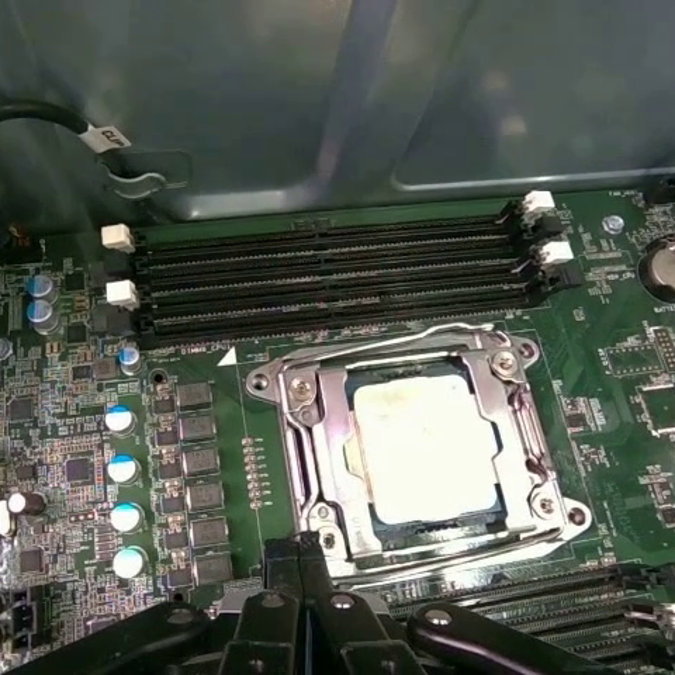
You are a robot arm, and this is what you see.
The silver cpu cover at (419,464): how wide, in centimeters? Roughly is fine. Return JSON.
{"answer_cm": 8}

